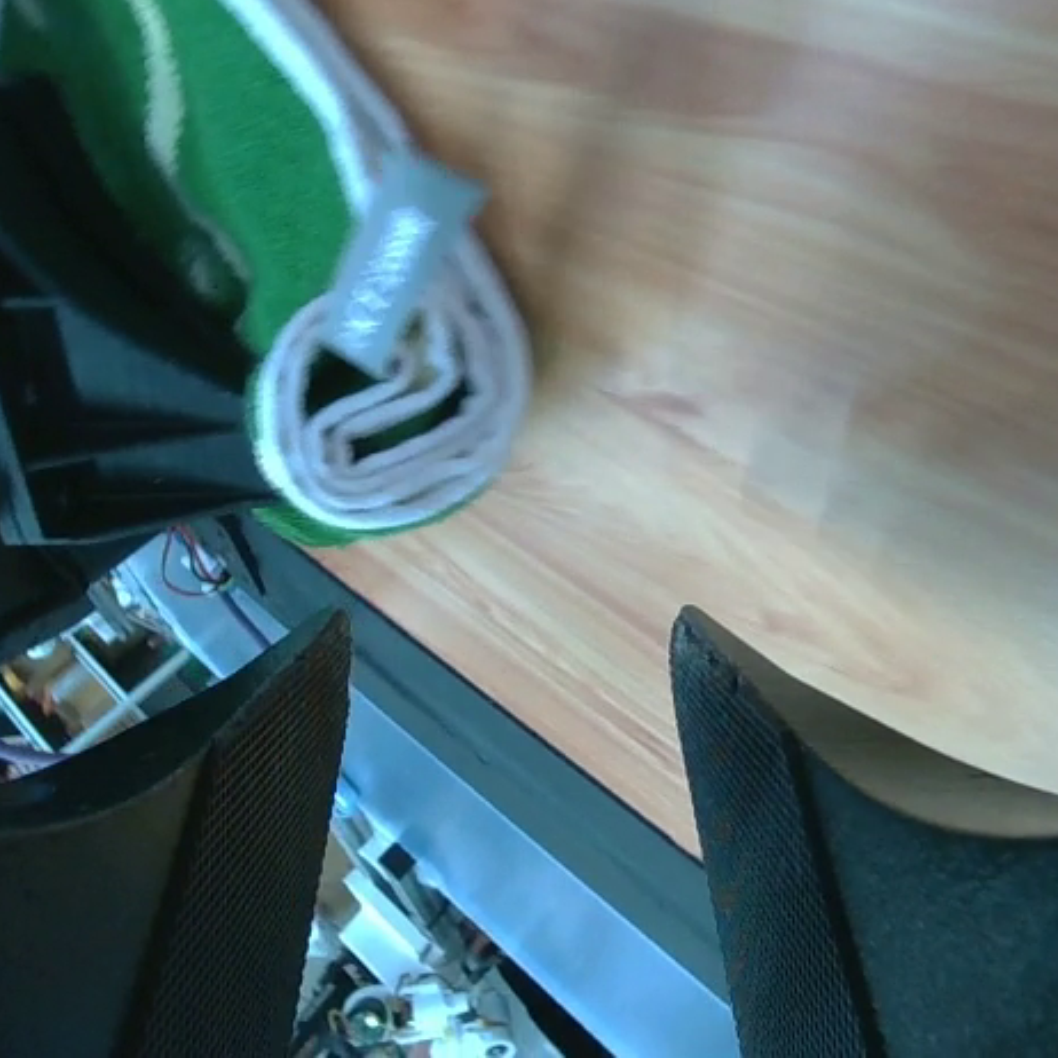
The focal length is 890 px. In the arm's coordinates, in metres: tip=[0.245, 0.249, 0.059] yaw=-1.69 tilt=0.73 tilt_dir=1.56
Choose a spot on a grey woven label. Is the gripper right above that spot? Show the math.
Grey woven label: at (420, 211)
Where the gripper would land: (679, 462)
Offset right in the image ≈ -0.032 m
Offset up in the image ≈ 0.057 m
Image right, in the arm's axes = (cos(yaw), sin(yaw)) = (cos(-1.69), sin(-1.69)) = (-0.119, -0.993)
Image up, in the arm's axes = (-sin(yaw), cos(yaw)) = (0.993, -0.119)
Move = offset right · image right + offset up · image up = -0.032 · (-0.119, -0.993) + 0.057 · (0.993, -0.119) = (0.060, 0.025) m
Goal = tip + move = (0.245, 0.249) + (0.060, 0.025) = (0.305, 0.274) m
Distance to move = √(0.060² + 0.025²) = 0.065 m
Lined up (within 0.02 m)? 0.065 ≥ 0.02, so no
